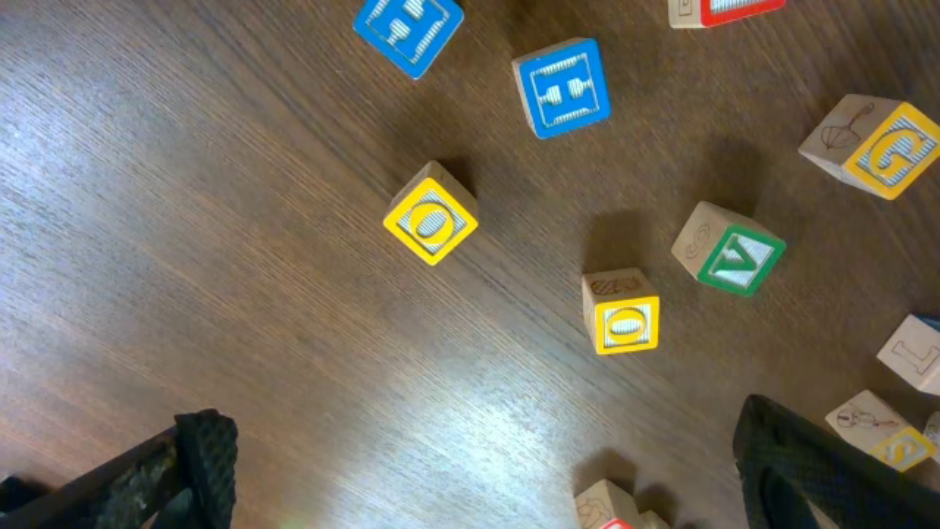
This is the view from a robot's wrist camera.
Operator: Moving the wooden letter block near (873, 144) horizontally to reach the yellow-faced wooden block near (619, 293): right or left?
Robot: Left
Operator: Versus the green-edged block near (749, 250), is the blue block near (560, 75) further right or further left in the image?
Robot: Left
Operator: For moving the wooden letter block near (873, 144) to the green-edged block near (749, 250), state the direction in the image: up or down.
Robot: Down
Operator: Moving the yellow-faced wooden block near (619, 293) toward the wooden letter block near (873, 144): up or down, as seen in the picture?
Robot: Up
